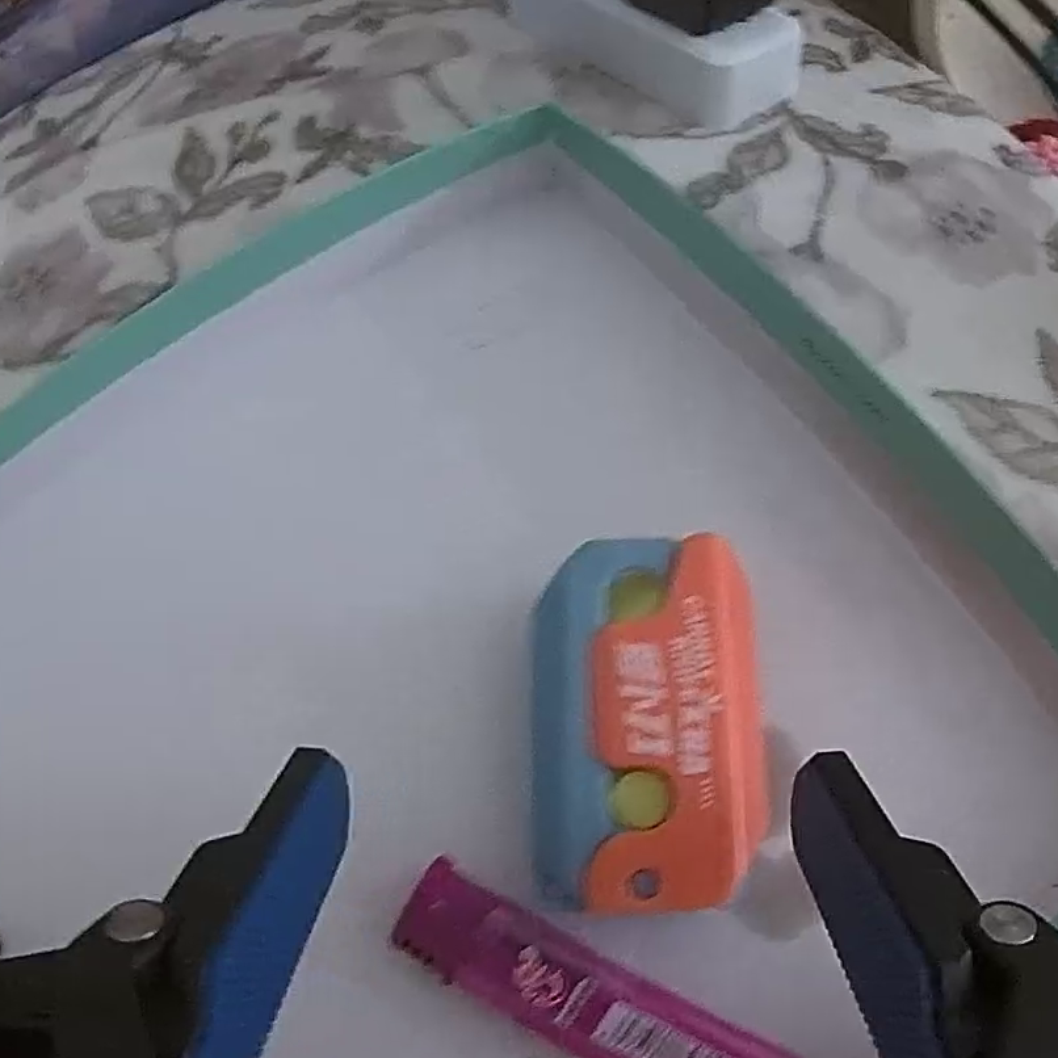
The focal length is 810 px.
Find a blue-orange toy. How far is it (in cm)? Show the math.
Pixel: (646, 679)
Endpoints: (534, 724), (760, 722)
Size in pixels = sqrt((760 - 534)^2 + (724 - 722)^2) = 226 px
Actual size ≈ 4.0 cm
Distance = focal length * actual size / size in pixels = 810 * 4.0 / 226 = 14.3 cm
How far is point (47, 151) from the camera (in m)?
0.267
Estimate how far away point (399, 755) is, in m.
0.156
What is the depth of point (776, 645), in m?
0.161
